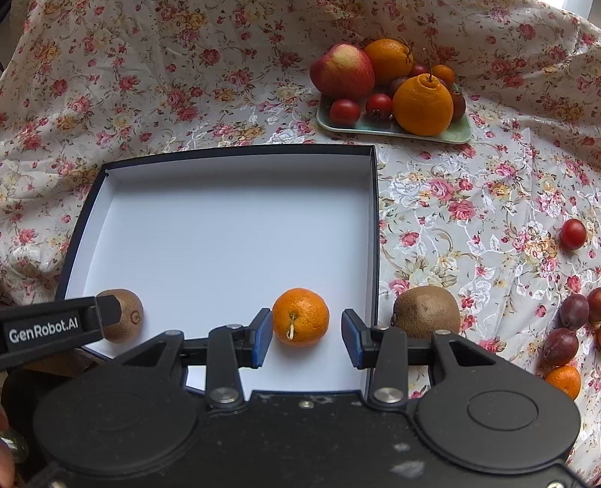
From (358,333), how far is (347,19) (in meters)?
0.38

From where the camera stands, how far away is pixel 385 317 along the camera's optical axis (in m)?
0.21

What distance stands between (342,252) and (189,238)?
14.4 cm

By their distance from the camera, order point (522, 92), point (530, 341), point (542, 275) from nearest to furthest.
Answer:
point (530, 341) < point (542, 275) < point (522, 92)

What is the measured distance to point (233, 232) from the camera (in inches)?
9.78

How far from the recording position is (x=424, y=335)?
0.530ft

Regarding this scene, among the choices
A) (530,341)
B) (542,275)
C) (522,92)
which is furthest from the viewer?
(522,92)

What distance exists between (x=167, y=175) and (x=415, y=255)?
26.8 cm

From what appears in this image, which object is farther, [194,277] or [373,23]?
[373,23]

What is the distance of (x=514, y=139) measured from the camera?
0.27 metres

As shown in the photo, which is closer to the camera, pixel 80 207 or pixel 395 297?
pixel 395 297

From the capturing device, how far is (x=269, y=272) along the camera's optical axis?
0.23 metres

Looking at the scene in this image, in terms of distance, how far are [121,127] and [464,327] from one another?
45.2 cm

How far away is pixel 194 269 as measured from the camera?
0.783 ft

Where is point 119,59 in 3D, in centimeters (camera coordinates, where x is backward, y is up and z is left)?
(-24.6, 24.7, 25.1)

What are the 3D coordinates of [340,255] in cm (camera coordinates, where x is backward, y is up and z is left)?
(-22.8, -0.8, -2.6)

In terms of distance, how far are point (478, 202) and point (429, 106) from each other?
10.7 cm

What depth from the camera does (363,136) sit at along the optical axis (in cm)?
28.8

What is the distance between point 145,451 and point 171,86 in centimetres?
40.0

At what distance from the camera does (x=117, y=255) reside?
0.26 metres

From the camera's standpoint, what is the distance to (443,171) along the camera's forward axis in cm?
25.6

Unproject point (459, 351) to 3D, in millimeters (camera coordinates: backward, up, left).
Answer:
(-76, -34, -48)
